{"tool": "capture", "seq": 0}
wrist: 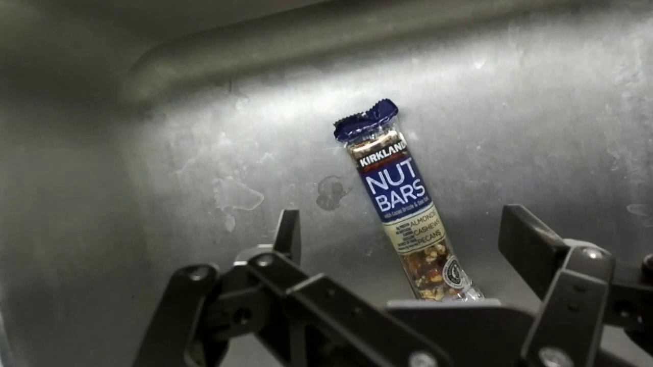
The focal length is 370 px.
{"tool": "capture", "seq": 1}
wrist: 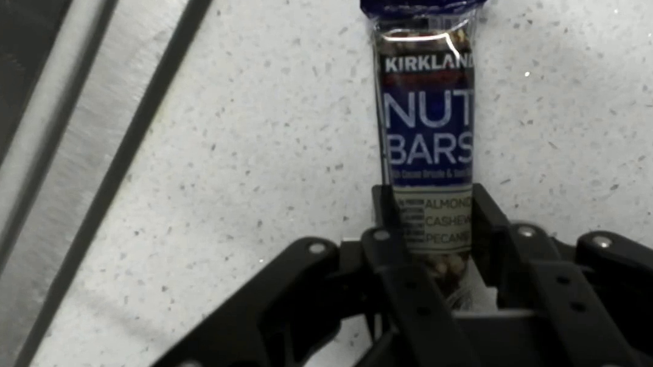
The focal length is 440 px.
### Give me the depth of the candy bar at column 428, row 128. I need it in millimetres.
144

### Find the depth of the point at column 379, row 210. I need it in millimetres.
142

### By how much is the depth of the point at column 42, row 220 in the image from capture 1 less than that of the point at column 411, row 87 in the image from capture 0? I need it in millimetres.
44

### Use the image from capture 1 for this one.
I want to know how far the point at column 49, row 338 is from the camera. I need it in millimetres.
217

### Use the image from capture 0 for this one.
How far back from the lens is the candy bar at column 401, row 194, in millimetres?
230

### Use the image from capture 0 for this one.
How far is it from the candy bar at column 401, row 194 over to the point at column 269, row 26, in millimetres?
130

